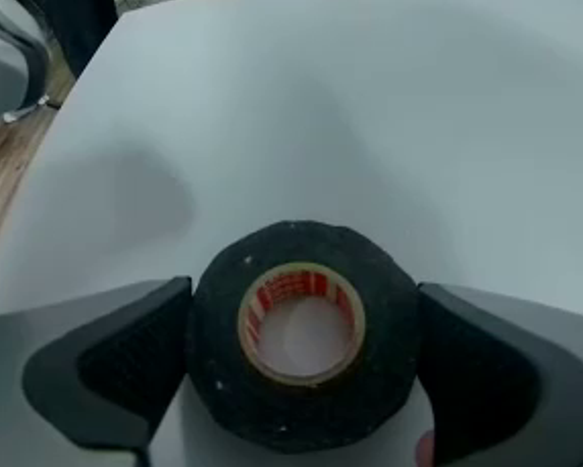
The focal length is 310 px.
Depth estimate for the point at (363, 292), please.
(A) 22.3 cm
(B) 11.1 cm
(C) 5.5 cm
B
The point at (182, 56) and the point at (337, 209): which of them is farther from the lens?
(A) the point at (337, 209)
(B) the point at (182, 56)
B
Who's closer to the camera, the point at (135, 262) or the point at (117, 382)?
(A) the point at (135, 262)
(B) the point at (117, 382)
B
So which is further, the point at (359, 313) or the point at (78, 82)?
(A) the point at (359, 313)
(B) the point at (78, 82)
B
